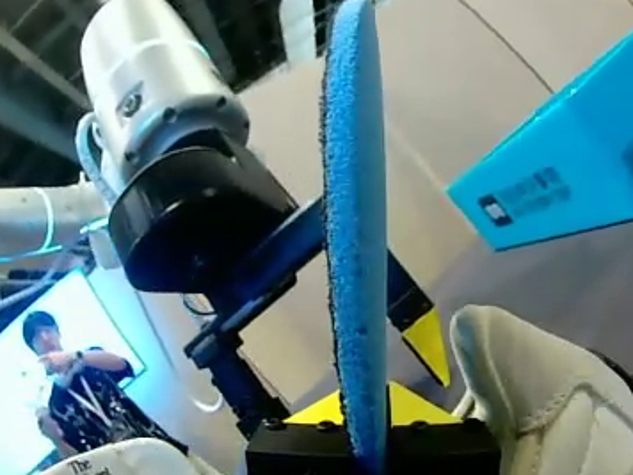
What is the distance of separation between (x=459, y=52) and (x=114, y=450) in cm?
205.3

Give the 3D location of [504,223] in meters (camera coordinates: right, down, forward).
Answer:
(0.283, -0.023, 0.518)

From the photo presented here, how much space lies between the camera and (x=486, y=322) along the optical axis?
9.3 cm

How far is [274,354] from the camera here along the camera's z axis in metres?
1.814

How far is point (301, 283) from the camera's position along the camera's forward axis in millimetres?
1679

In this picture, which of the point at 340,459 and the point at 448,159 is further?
the point at 448,159

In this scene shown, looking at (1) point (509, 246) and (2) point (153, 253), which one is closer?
(2) point (153, 253)

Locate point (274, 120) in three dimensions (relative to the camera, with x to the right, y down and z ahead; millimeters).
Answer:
(-211, -561, 1736)

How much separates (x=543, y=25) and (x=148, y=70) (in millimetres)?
2044

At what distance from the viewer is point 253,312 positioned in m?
0.202

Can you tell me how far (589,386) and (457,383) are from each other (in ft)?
0.893

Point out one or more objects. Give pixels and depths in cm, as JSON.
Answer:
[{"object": "blue-edged insole", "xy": [354, 219], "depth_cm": 6.3}]

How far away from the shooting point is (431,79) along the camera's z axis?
68.79 inches

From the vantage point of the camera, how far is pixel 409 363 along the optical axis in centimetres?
48.0

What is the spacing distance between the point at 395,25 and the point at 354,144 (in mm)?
2072

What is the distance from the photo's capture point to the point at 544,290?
332 mm

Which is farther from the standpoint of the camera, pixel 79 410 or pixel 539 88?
pixel 539 88

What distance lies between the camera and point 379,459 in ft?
0.234
